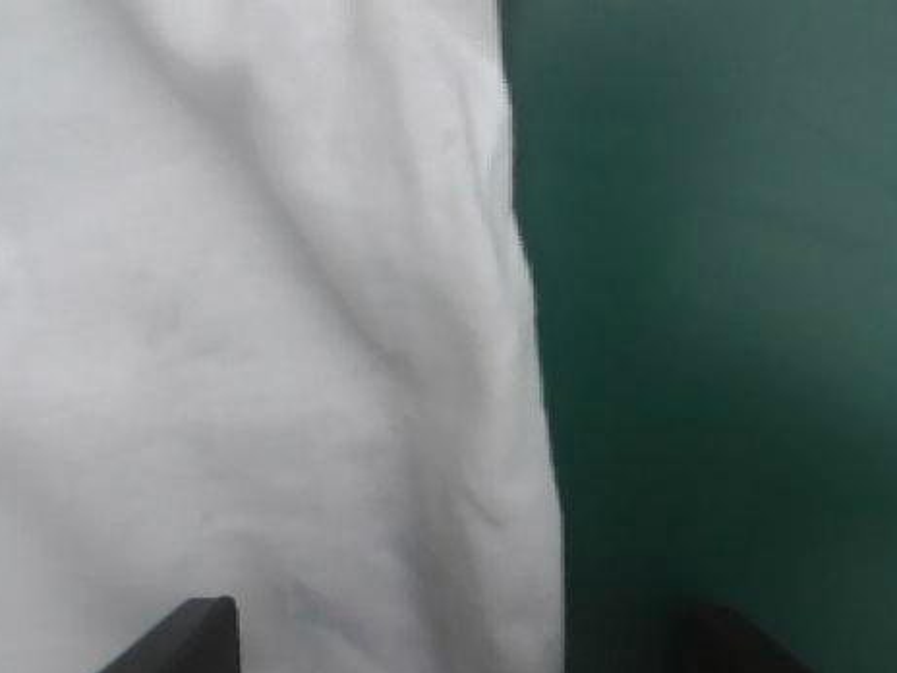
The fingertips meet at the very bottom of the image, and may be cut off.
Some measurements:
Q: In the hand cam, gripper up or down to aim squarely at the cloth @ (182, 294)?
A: up
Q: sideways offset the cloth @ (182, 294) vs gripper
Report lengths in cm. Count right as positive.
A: -3.4
